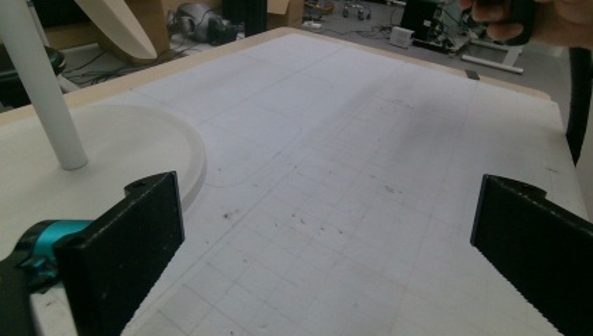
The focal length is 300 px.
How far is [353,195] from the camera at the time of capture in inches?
10.59

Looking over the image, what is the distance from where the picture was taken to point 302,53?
0.560m

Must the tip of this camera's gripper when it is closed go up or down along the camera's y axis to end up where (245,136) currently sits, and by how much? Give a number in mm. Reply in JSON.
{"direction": "up", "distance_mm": 41}

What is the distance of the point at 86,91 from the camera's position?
37.6 centimetres

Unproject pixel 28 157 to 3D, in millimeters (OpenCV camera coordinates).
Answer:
(-226, -9, 254)

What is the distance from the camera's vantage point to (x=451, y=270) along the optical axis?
0.706 feet

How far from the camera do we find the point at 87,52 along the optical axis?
81.46 inches

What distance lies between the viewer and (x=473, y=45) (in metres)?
3.054

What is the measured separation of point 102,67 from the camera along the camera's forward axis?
1896 mm

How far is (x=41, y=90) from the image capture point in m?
0.208

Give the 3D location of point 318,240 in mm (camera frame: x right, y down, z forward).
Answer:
(16, 54, 227)

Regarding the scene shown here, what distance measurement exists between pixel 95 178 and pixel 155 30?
2.114 meters

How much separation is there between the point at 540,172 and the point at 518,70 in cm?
294.0

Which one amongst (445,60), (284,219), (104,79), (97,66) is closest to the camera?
(284,219)

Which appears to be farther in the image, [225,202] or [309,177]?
[309,177]

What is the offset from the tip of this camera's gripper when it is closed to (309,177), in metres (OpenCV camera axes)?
(0.003, 0.001, 0.170)

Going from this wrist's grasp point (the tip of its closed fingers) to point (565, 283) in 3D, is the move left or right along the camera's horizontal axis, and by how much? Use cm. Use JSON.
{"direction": "right", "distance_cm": 4.5}

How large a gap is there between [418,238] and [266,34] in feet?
1.865

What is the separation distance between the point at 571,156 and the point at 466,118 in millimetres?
124

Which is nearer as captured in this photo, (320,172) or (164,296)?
(164,296)

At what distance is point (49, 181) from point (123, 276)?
0.749 ft

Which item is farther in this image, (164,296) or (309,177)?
(309,177)

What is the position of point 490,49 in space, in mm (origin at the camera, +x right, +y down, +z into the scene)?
(1944, -1190, 3027)

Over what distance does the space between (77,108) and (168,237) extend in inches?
12.35

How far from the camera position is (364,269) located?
0.690ft

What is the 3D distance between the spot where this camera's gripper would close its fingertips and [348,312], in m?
0.111

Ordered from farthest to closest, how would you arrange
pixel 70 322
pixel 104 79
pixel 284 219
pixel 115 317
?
pixel 104 79, pixel 284 219, pixel 70 322, pixel 115 317
